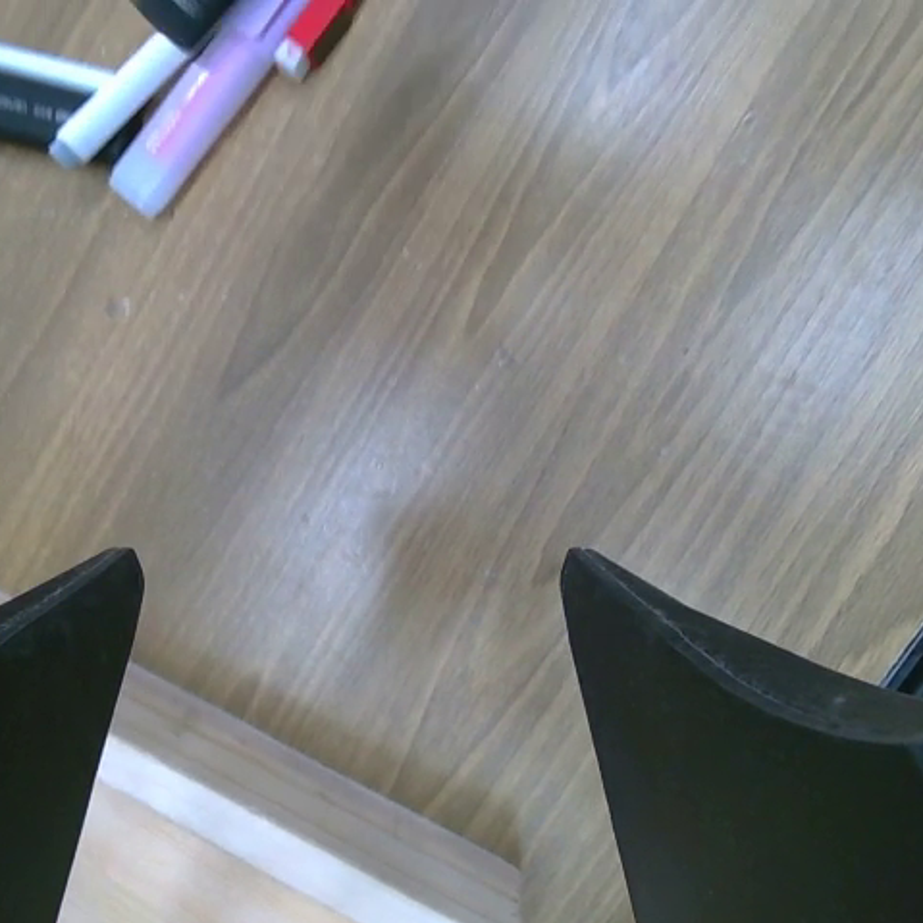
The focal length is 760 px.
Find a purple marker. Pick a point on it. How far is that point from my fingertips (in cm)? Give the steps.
Where the fingertips would meet: at (348, 567), depth ≈ 14.9 cm
Purple marker: at (210, 95), depth ≈ 27.4 cm
Forward = object depth - fingertip depth = 27.4 - 14.9 = 12.5 cm
Right of the fingertips ≈ -5.6 cm
Down from the fingertips ≈ -15.6 cm
Straight-line distance = √(forward² + right² + down²) = √(12.5² + (-5.6)² + (-15.6)²) = 20.8 cm
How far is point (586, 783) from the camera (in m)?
0.264
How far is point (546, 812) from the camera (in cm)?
26.7
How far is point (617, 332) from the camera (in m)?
0.262
